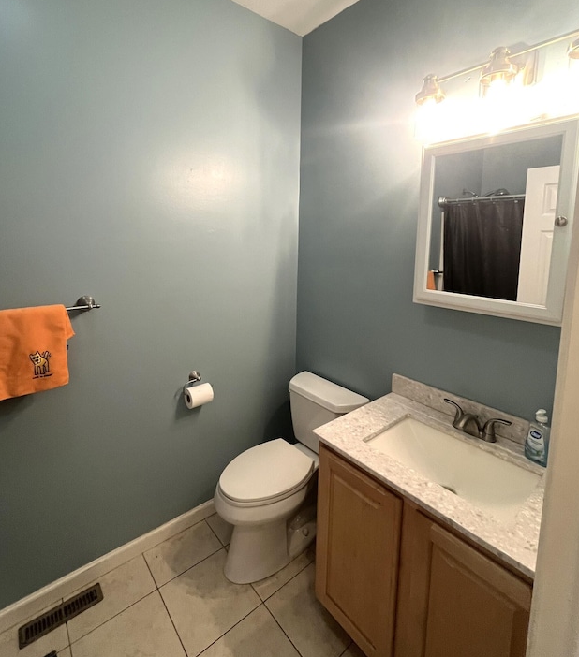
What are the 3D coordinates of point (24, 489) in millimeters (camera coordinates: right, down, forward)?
(-999, 610, 1396)

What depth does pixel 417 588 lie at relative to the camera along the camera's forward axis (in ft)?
3.44

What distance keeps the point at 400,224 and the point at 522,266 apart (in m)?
0.50

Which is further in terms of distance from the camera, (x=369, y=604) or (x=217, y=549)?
(x=217, y=549)

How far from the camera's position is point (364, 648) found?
1.26 metres

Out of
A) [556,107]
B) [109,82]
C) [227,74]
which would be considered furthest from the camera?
[227,74]

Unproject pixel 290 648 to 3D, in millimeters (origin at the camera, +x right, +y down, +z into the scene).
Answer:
(6, 1198, 1385)

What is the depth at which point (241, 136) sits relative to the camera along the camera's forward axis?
1.72 metres

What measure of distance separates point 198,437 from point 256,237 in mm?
1062

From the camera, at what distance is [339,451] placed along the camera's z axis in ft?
4.02

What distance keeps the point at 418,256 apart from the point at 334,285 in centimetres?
51

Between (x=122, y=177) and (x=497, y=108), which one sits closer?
(x=497, y=108)

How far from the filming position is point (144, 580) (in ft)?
5.38

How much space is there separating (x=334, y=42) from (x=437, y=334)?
4.66 feet

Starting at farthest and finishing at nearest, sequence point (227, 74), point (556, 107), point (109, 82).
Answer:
point (227, 74)
point (109, 82)
point (556, 107)

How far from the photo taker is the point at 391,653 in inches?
45.9

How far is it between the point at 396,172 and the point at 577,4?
668 millimetres

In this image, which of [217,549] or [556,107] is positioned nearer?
[556,107]

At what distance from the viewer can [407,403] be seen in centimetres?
155

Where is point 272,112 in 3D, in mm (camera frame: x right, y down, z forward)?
(-85, -1069, 1811)

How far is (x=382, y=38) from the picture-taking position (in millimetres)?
1499

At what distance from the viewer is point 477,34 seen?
1230mm

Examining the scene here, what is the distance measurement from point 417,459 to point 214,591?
41.6 inches
